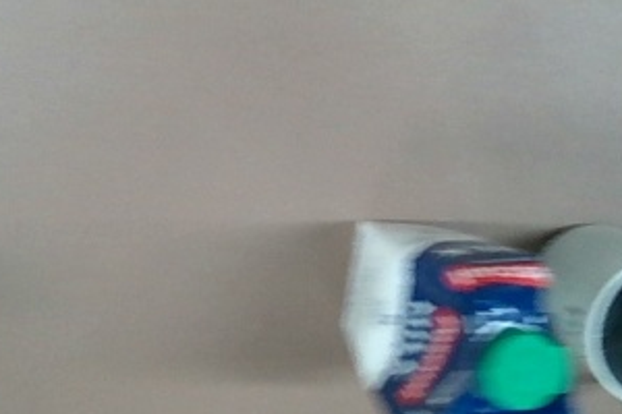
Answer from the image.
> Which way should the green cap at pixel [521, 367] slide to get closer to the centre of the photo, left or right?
left
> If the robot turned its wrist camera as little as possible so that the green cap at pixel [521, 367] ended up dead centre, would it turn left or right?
right
